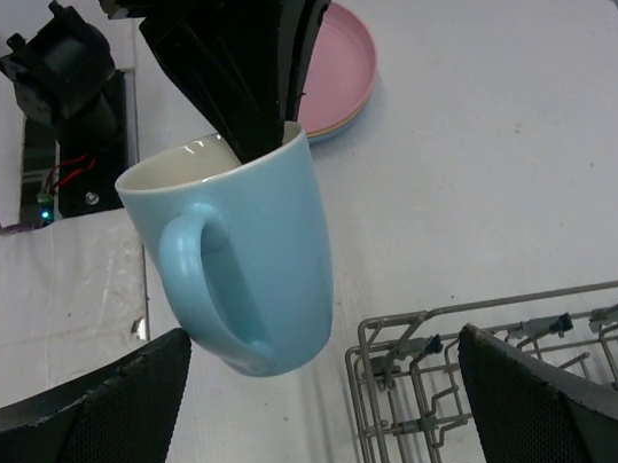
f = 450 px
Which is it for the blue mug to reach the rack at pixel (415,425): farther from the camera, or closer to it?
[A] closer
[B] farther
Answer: B
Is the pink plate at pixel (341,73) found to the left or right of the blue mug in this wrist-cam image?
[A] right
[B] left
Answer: A
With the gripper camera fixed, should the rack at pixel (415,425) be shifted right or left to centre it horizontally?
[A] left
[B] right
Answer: A
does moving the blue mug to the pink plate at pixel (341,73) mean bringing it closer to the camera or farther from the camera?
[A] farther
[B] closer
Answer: A
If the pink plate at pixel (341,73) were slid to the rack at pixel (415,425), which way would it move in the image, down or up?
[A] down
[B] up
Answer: A
